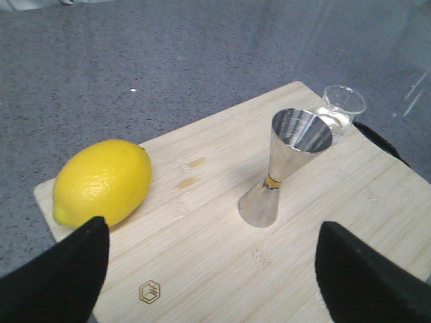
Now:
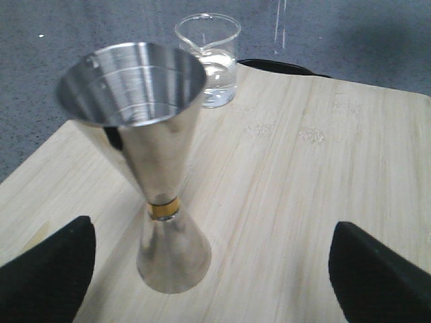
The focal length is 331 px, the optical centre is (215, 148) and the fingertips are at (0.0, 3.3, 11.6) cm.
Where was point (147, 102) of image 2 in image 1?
[299, 137]
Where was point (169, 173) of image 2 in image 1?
[289, 170]
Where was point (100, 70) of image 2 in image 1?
[291, 115]
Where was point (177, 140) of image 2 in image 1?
[302, 161]
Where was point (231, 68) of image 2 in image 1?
[344, 127]
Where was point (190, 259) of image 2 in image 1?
[267, 214]
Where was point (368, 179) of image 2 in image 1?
[388, 236]
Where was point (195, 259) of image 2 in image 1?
[269, 216]
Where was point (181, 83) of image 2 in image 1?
[319, 140]
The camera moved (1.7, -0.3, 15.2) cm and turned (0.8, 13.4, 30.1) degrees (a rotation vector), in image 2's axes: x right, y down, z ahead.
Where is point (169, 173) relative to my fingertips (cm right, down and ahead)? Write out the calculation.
In image 1: (289, 170)
Lens distortion: small
Corrected for the turn = (289, 170) rotated by (-0.8, -13.4, -30.1) degrees = (216, 154)
Parallax in x = 216 − 169 = 47 px
Pixels from centre = 216 − 215 = 1 px
Depth = (focal length × move right − pixels from centre × move ahead) ÷ parallax = (331 × 1.7 − 1 × 15.2) ÷ 47 = (562.7 − 15.2) ÷ 47 = 547.5 ÷ 47 = 11.6 cm
Right of the camera = (x − centre x) × depth ÷ focal length = (169 − 215) × 11.6 ÷ 331 = -1.6 cm
Down from the camera = (y − centre y) × depth ÷ focal length = (173 − 148) × 11.6 ÷ 331 = 0.9 cm
From the fingertips = (right, down, depth) − fingertips = (-1.6, 0.9, 11.6) − (0.0, 3.3, 11.6) = (-1.6, -2.4, 0.0) cm
Would closing now pinch that exact spot? no
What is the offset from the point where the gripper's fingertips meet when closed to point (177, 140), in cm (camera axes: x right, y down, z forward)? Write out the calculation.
In image 1: (302, 161)
Lens distortion: small
Corrected for the turn = (302, 161) rotated by (-0.8, -13.4, -30.1) degrees = (222, 141)
Parallax in x = 222 − 177 = 45 px
Pixels from centre = 222 − 215 = 7 px
Depth = (focal length × move right − pixels from centre × move ahead) ÷ parallax = (331 × 1.7 − 7 × 15.2) ÷ 45 = (562.7 − 106.4) ÷ 45 = 456.3 ÷ 45 = 10.1 cm
Right of the camera = (x − centre x) × depth ÷ focal length = (177 − 215) × 10.1 ÷ 331 = -1.2 cm
Down from the camera = (y − centre y) × depth ÷ focal length = (140 − 148) × 10.1 ÷ 331 = -0.2 cm
From the fingertips = (right, down, depth) − fingertips = (-1.2, -0.2, 10.1) − (0.0, 3.3, 11.6) = (-1.2, -3.5, -1.5) cm
Would closing now pinch that exact spot? no
